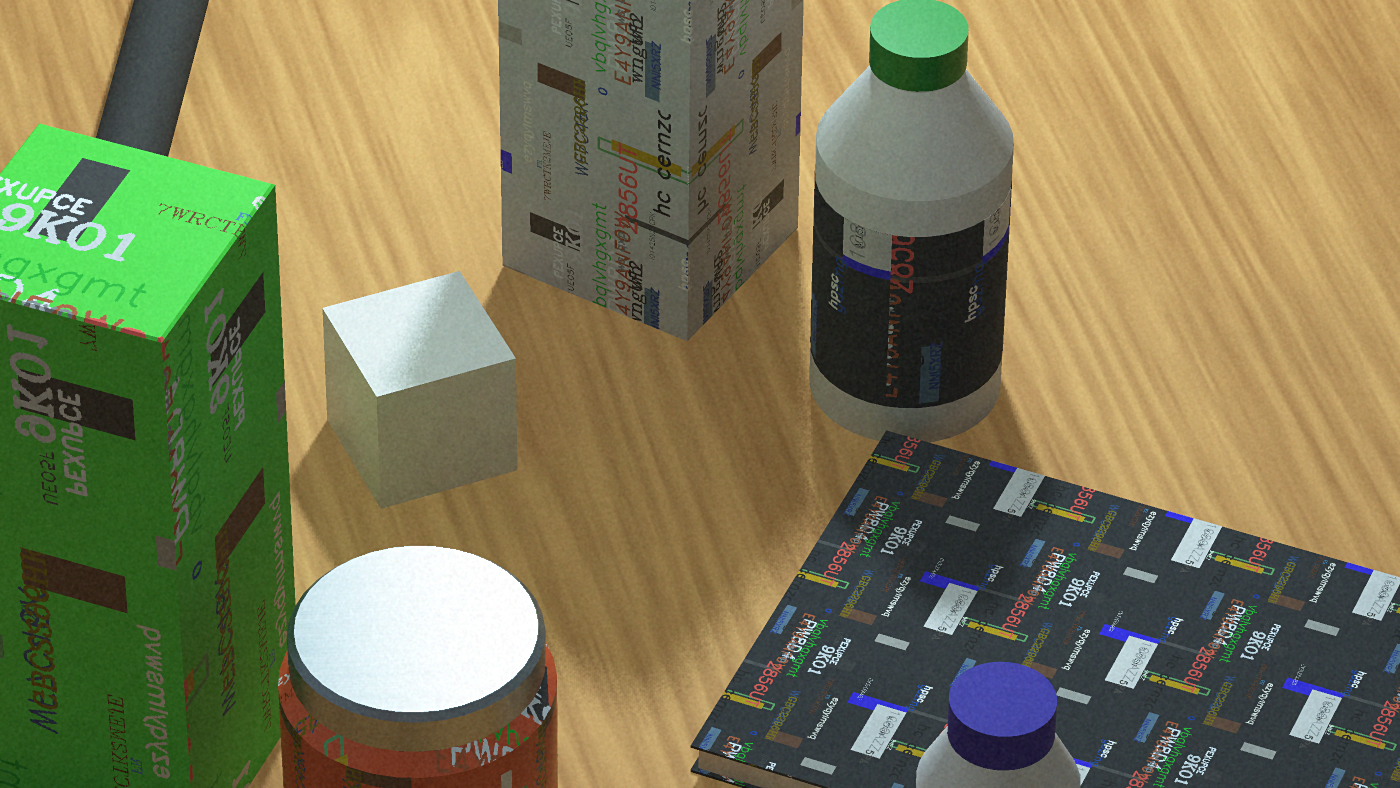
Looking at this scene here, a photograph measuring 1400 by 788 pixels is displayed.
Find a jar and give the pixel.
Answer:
(418, 677)

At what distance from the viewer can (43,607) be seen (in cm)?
169.8

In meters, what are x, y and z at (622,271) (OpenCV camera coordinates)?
(-0.025, -0.039, 1.924)

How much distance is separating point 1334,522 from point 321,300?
33.7cm

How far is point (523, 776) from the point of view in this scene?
1658mm

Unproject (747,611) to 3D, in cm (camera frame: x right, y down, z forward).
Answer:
(1.5, 6.6, 183.0)

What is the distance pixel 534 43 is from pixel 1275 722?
1.060 feet

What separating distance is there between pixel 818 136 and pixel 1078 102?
0.653 feet

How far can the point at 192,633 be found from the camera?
66.61 inches

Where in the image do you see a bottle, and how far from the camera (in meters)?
(911, 235), 1.834 meters

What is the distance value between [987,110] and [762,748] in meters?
0.215

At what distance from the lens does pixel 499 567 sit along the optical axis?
65.89 inches

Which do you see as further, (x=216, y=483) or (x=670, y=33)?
(x=670, y=33)

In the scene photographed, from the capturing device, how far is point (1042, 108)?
2021mm

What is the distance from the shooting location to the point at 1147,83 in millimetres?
2032

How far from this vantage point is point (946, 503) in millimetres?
1852

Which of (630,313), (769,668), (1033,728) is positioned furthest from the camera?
(630,313)

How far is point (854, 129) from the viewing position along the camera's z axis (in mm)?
1831

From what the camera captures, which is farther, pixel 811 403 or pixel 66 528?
pixel 811 403
